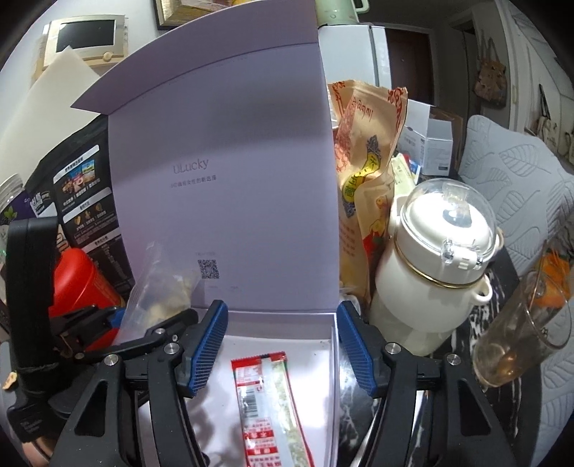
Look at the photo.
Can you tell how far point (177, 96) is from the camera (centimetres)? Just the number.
14.0
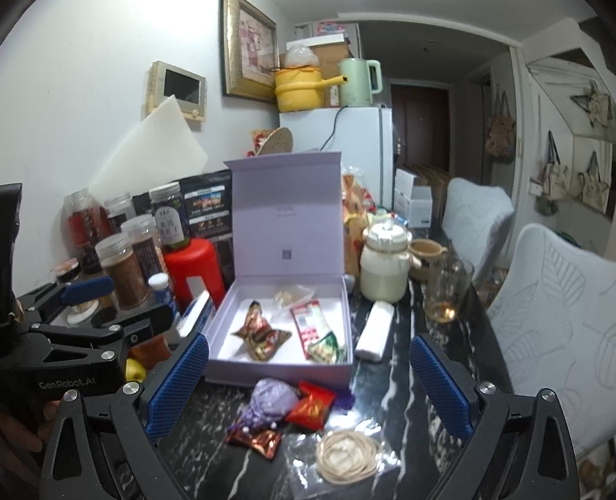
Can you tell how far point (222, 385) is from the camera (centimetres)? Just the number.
32.3
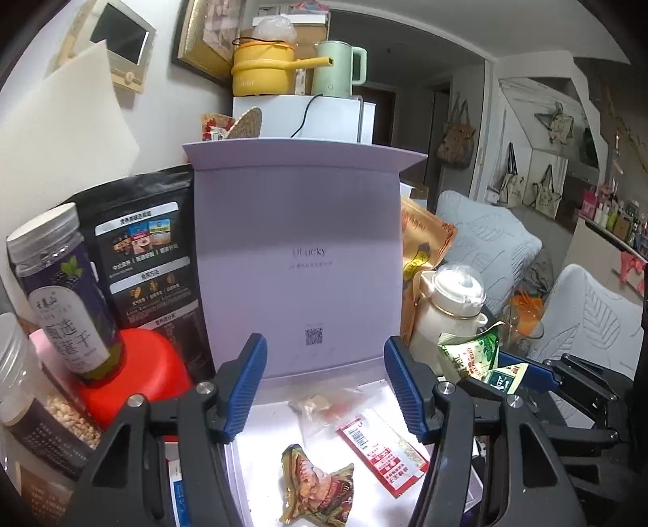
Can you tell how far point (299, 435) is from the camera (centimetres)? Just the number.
24.5
